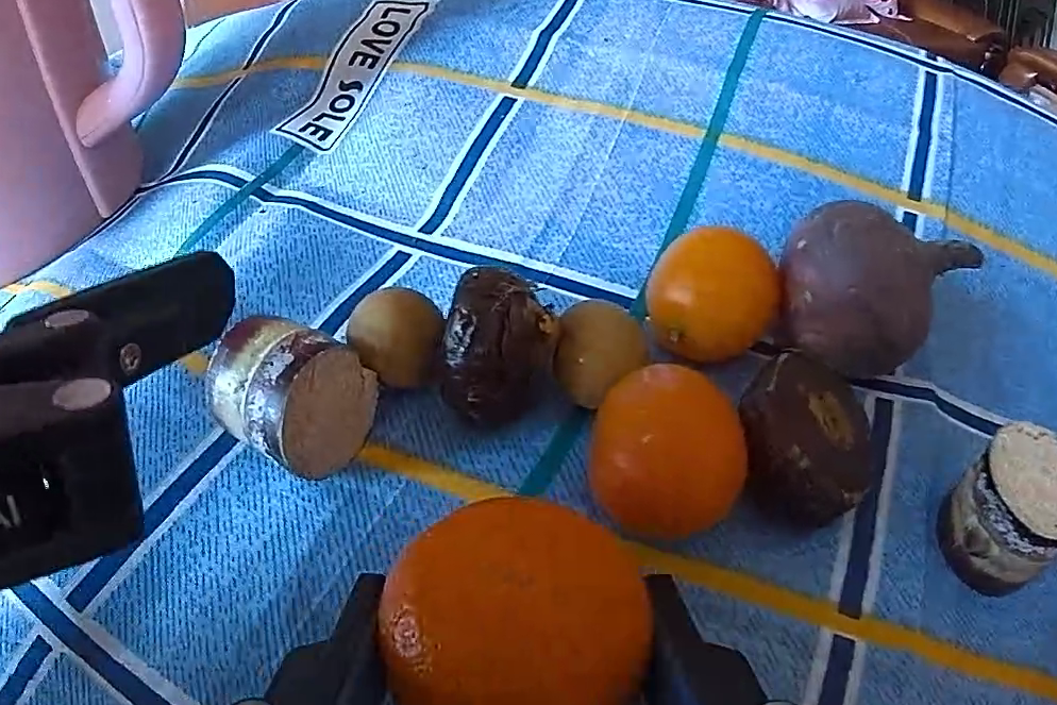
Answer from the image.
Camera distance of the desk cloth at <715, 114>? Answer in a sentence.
Measured from the camera, the desk cloth at <715, 114> is 21.4 centimetres away.
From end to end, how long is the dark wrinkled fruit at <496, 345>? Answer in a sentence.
Physically, the dark wrinkled fruit at <496, 345> is about 3.7 centimetres in length.
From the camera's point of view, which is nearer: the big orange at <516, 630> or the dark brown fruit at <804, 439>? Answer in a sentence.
Between the big orange at <516, 630> and the dark brown fruit at <804, 439>, the one closer to the camera is the big orange.
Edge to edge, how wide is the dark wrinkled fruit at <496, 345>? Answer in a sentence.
The dark wrinkled fruit at <496, 345> is approximately 2.6 centimetres in width.
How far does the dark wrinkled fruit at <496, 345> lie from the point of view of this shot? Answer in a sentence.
The depth of the dark wrinkled fruit at <496, 345> is 14.3 centimetres.
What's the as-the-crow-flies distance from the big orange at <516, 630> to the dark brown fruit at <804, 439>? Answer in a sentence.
The 3D distance between the big orange at <516, 630> and the dark brown fruit at <804, 439> comes to 7.7 centimetres.
